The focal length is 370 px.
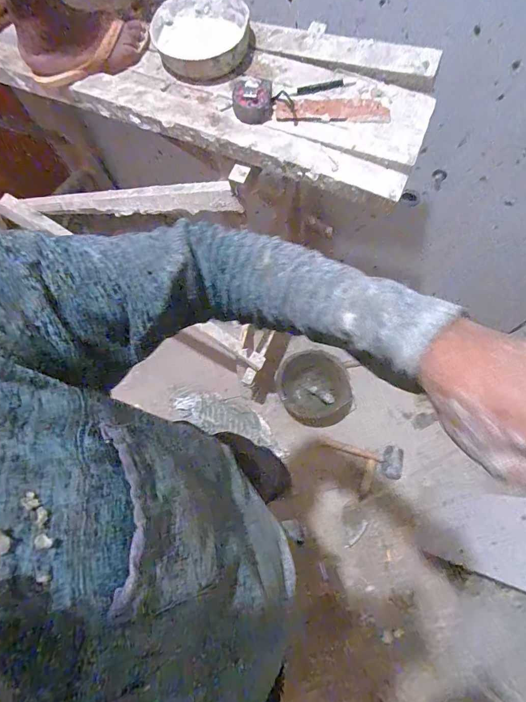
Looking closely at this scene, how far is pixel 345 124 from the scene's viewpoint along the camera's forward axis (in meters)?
0.611

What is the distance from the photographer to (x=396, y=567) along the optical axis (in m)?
1.242

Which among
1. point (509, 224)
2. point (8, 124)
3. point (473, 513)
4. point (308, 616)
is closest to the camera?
point (8, 124)

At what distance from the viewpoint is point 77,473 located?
7.53 inches

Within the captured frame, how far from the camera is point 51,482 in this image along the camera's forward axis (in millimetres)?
180

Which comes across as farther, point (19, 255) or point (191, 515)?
point (191, 515)

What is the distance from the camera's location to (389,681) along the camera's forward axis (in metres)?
1.121

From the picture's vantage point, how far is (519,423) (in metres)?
0.174

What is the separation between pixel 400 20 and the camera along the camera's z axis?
726 mm

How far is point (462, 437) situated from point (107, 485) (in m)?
0.193

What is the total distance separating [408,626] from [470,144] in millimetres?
1415

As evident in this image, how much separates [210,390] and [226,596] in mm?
1182

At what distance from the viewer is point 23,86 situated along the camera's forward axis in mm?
700

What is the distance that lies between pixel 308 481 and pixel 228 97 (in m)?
1.216

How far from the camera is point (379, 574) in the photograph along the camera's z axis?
1.253m

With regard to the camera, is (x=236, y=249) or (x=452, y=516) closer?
(x=236, y=249)

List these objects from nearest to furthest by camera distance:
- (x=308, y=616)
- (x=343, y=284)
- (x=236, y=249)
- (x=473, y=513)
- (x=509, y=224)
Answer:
(x=343, y=284), (x=236, y=249), (x=509, y=224), (x=473, y=513), (x=308, y=616)

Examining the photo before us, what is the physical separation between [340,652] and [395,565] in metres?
0.310

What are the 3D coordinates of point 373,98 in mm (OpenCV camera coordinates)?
(193, -438, 615)

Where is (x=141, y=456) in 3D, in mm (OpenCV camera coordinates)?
(-74, 64, 231)

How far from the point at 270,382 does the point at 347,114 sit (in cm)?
99.4

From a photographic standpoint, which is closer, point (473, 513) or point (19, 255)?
point (19, 255)

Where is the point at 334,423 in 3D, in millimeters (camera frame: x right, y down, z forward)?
(277, 281, 1428)
